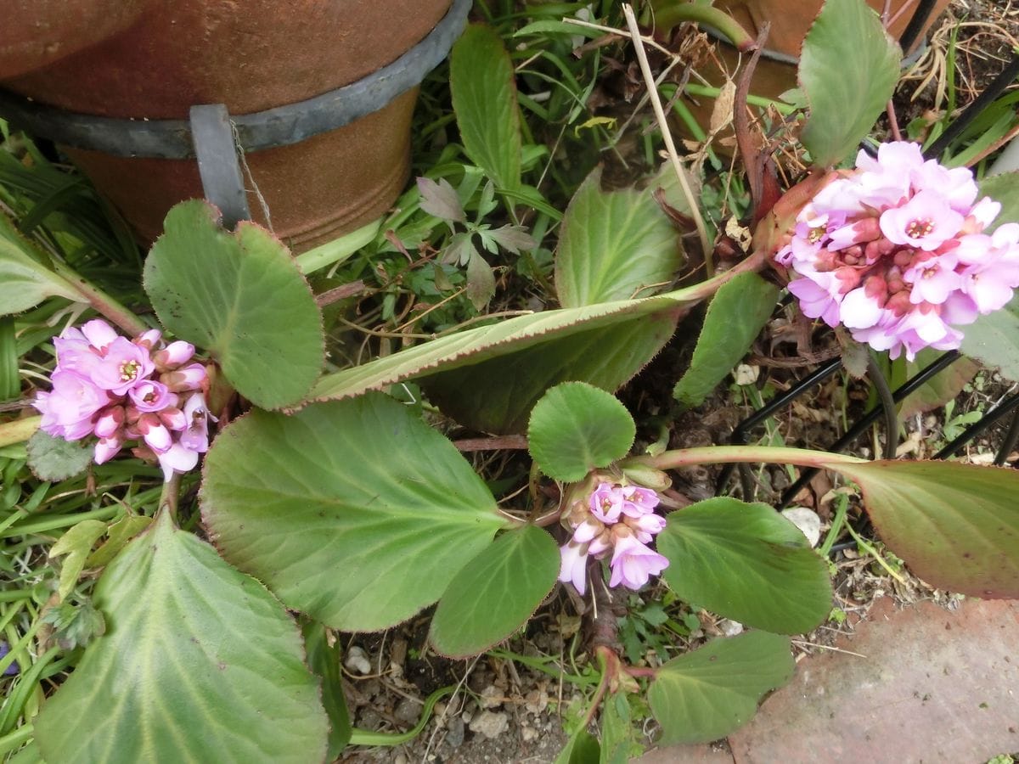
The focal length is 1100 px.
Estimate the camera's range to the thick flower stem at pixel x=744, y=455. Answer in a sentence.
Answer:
It's about 55.8 cm away.
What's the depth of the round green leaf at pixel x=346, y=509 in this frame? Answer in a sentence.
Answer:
It's about 52.4 cm away.
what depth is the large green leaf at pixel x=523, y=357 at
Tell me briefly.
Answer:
Estimated at 55.6 cm.
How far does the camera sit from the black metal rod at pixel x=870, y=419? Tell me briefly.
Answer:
62.1 cm or so.
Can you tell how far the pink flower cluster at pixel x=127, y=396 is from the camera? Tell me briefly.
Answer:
Somewhere near 48.8 cm.
